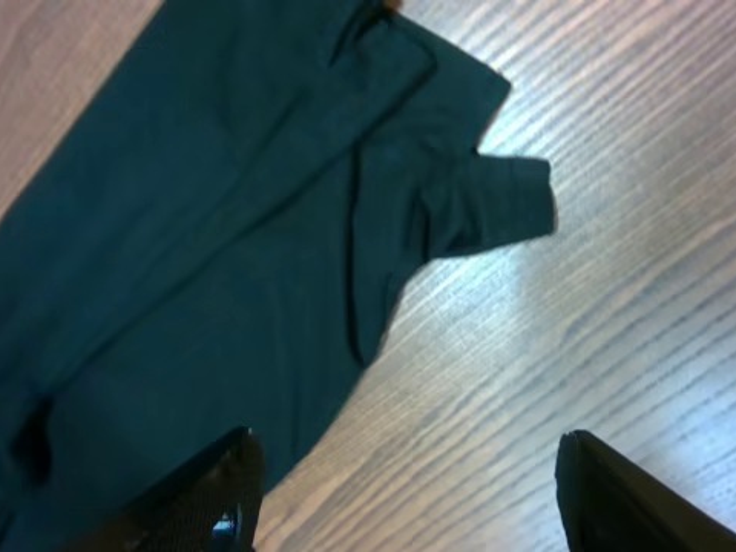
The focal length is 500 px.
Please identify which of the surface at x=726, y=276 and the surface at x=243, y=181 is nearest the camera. the surface at x=726, y=276
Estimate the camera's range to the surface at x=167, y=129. 33.5 cm
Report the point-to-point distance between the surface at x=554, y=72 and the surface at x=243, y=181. 19.4 cm
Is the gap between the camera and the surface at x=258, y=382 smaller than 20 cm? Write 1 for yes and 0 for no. 0
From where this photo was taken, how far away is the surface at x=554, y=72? 24.9 cm
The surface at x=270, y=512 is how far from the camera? 36.2 cm
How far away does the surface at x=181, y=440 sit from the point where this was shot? 37.3 cm
